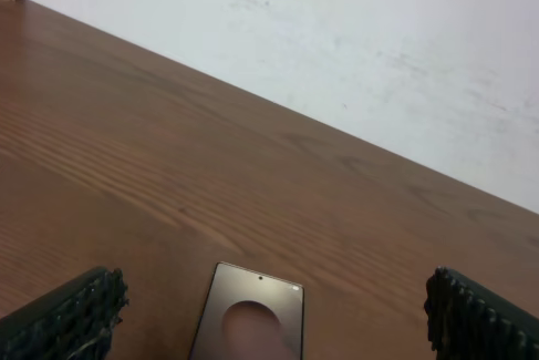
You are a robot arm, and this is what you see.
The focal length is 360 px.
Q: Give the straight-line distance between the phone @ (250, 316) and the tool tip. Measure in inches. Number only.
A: 7.6
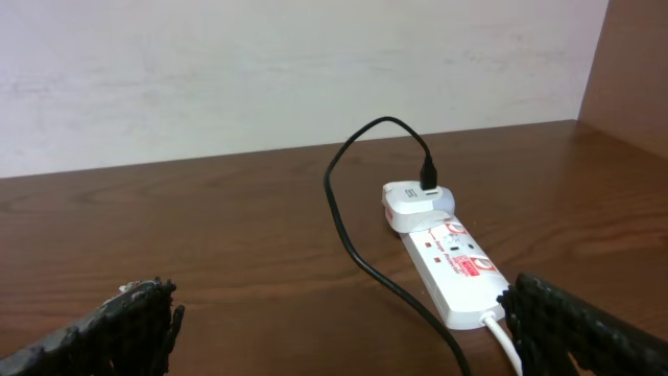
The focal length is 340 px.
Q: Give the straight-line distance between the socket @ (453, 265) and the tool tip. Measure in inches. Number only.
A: 9.7
